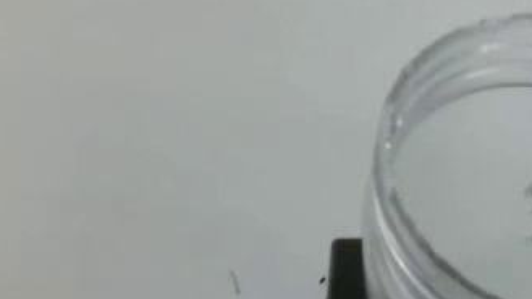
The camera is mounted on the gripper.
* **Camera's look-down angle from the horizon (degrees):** 49
